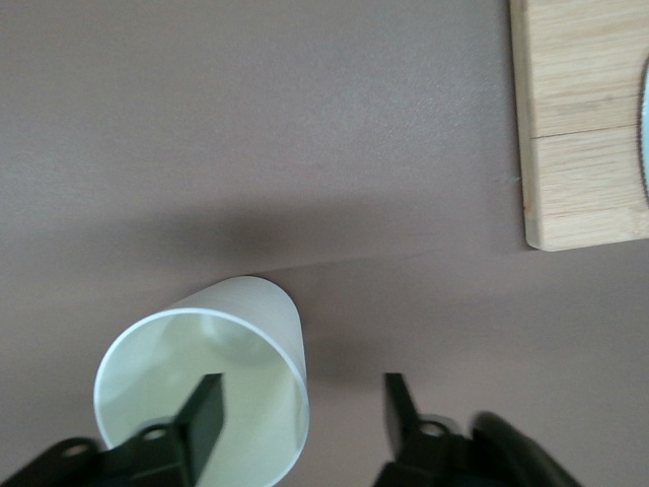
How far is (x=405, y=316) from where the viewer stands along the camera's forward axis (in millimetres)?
210

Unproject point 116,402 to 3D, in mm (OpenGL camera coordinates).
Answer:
(-77, -58, -143)

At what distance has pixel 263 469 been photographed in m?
0.145

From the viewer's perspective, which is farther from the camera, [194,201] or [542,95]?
[194,201]

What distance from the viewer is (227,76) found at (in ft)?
0.624

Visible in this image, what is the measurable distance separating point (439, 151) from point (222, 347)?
153 millimetres

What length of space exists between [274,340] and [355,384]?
3.94 inches

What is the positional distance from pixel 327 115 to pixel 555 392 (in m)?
0.195

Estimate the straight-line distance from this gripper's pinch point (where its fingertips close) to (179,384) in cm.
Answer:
5.8

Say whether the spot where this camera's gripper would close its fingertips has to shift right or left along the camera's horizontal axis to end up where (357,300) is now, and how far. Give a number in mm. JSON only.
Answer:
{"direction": "right", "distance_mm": 27}

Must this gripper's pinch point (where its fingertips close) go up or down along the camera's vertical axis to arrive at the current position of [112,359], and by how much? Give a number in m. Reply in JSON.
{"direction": "up", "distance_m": 0.019}

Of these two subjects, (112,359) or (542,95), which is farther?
(542,95)

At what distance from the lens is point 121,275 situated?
8.21 inches

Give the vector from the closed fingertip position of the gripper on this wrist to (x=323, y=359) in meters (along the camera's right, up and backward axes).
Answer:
(0.009, -0.003, -0.052)

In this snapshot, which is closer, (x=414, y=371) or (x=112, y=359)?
(x=112, y=359)

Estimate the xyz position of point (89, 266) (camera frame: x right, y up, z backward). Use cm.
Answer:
(-12.6, -1.1, -20.8)

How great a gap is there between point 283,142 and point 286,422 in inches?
5.07

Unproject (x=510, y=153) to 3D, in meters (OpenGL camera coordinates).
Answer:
(0.092, 0.046, -0.194)

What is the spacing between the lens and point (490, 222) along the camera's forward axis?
0.658ft

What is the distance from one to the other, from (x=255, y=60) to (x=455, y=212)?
0.409 ft

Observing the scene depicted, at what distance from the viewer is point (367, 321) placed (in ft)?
0.693

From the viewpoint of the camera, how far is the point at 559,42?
0.567ft

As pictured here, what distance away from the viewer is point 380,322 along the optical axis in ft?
0.693

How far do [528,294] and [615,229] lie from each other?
0.050 metres

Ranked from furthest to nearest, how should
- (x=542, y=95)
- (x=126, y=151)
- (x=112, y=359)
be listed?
(x=126, y=151)
(x=542, y=95)
(x=112, y=359)

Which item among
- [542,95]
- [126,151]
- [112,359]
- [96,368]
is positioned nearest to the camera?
[112,359]

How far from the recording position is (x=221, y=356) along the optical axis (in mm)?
211
